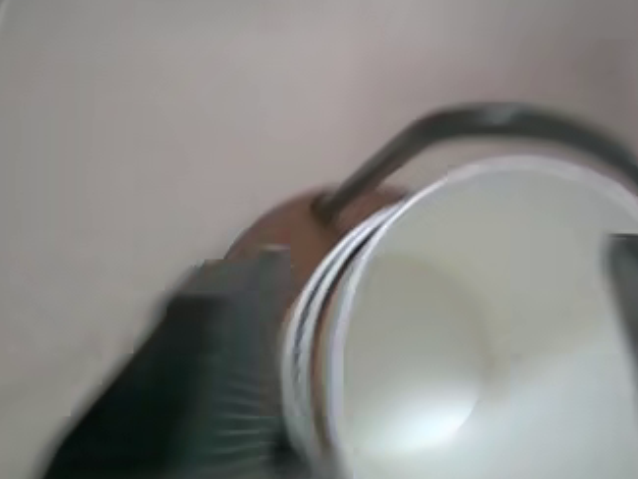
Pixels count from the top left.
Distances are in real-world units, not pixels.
Operator: Measure the straight-line distance from the point at x=20, y=53 to the point at x=103, y=281.
Robot: 3.0 inches
Operator: depth from camera for the point at x=309, y=63
Robot: 10.5 inches
Operator: Depth estimate for the point at x=293, y=163, please.
Robot: 10.2 inches
Operator: Depth to the point at x=307, y=75, please.
Robot: 10.4 inches
Operator: please estimate depth for the point at x=311, y=89
Robot: 10.4 inches
